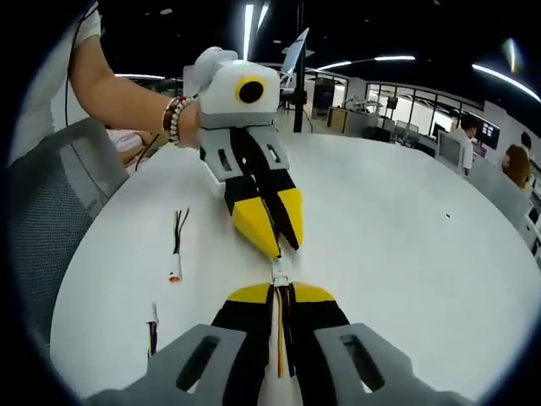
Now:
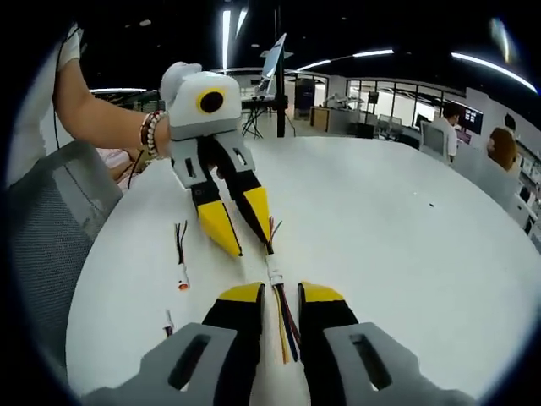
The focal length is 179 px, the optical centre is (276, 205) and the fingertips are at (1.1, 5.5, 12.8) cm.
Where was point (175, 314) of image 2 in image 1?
[161, 308]
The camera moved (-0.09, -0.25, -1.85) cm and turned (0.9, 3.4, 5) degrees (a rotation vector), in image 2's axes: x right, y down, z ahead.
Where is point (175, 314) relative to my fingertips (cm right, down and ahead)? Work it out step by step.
Same point in image 1: (161, 308)
Lens distortion: large, but it has little effect on this depth
Corrected for the turn = (161, 308) rotated by (-0.9, -3.4, -5) degrees = (154, 327)
Parallax in x = 154 - 175 = -21 px
Pixels from centre = 154 - 276 = -122 px
Depth = (focal length · move right - pixels from centre · move ahead) / parallax = (179 · (-0.09) - (-122) · (-1.85)) / (-21) = (-16.11 - 225.7) / (-21) = -241.81 / (-21) = 11.5 cm
Right of the camera ≈ -8.8 cm
Down from the camera ≈ 9.4 cm
Offset = (right, down, depth) - fingertips = (-8.8, 9.4, 11.5) - (1.1, 5.5, 12.8) = (-9.9, 3.9, -1.3) cm
If I closed now, would that point be between the fingertips? no
